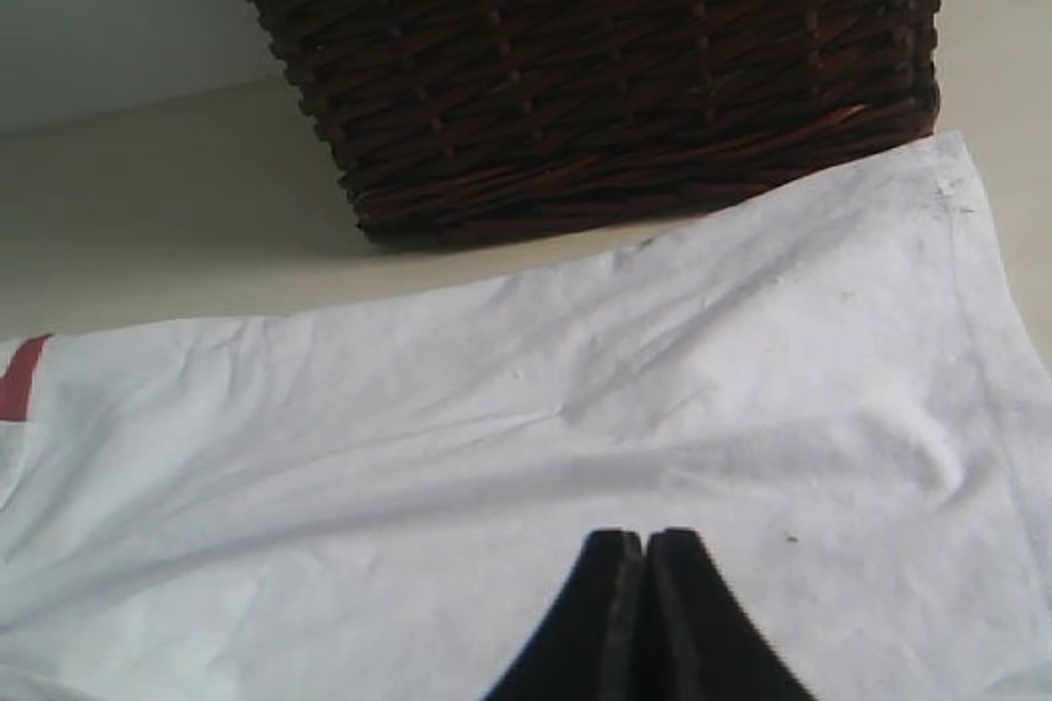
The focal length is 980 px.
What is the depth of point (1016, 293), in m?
0.37
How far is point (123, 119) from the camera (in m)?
0.70
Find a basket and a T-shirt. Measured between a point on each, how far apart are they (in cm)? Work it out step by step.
Basket: pixel (604, 27), depth ~ 40.3 cm
T-shirt: pixel (604, 407), depth ~ 36.8 cm
Gap in the image plane ~ 15.3 cm
Depth gap = 40.3 - 36.8 = 3.5 cm
Distance = sqrt(gap in the image plane**2 + depth gap**2) = sqrt(15.3**2 + 3.5**2) = 15.7 cm
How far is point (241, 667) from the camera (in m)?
0.31
